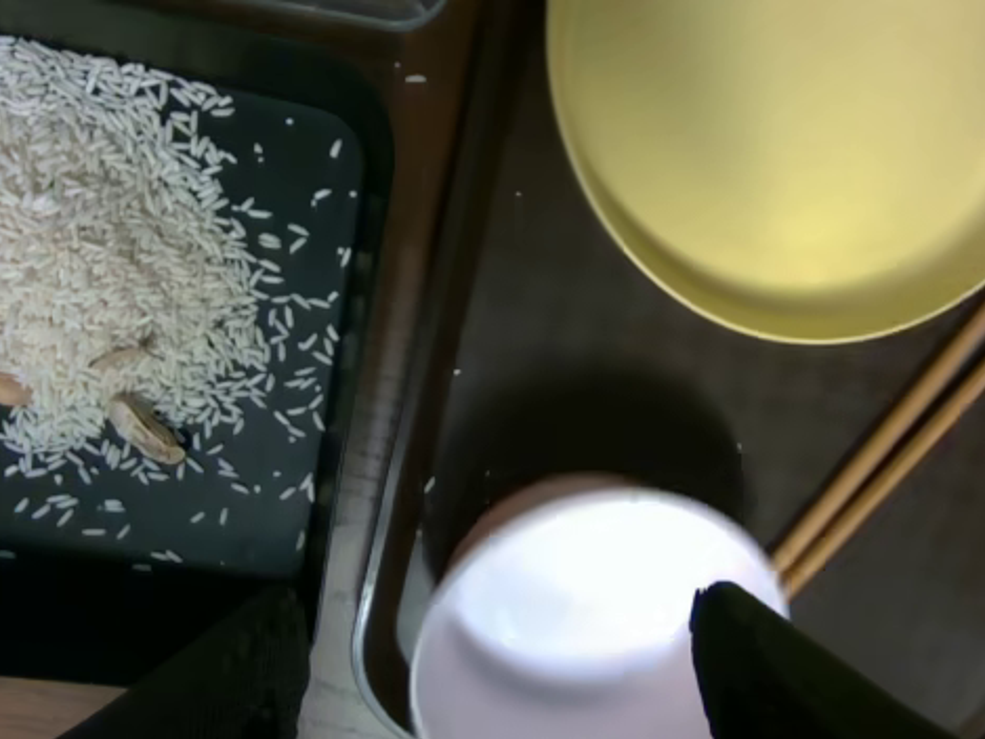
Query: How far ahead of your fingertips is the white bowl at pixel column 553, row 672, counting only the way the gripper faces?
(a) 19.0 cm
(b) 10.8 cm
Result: (b)
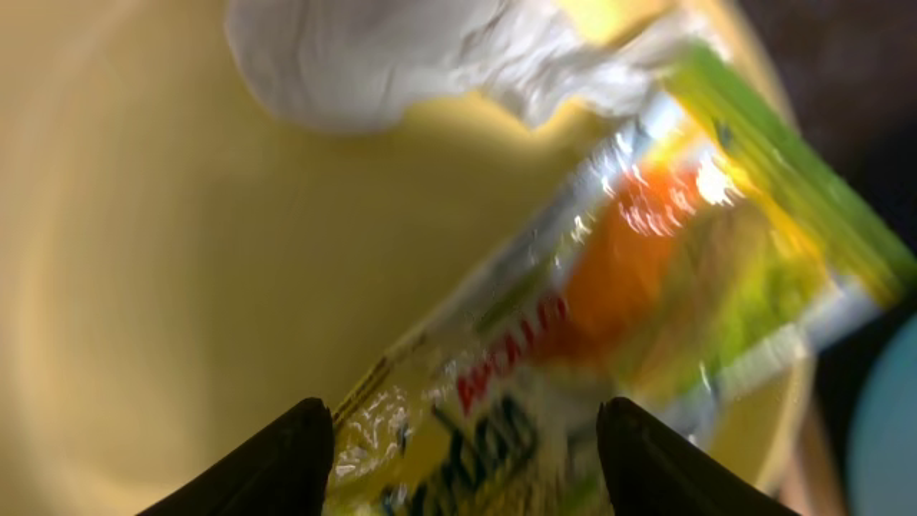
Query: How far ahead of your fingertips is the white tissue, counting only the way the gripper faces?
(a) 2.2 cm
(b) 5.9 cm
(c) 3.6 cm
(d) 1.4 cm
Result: (c)
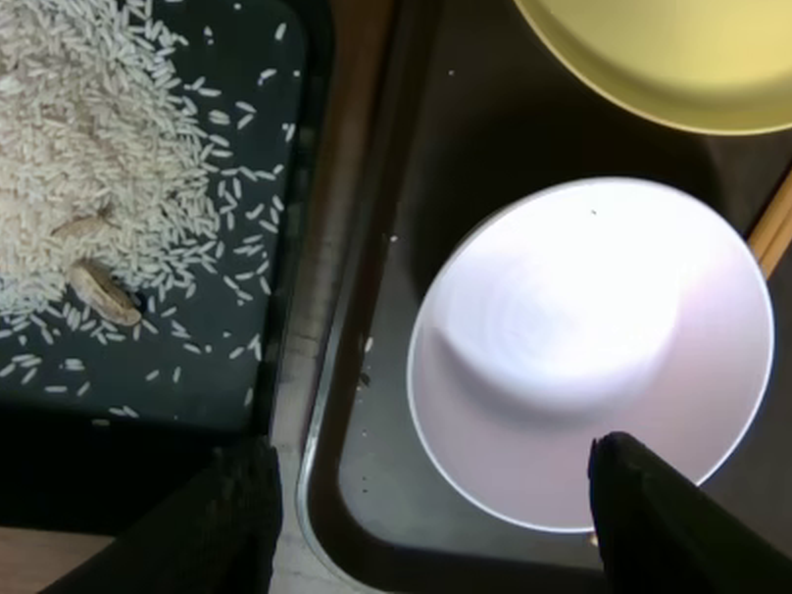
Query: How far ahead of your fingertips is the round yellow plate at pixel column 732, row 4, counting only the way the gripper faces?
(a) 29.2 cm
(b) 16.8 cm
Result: (b)
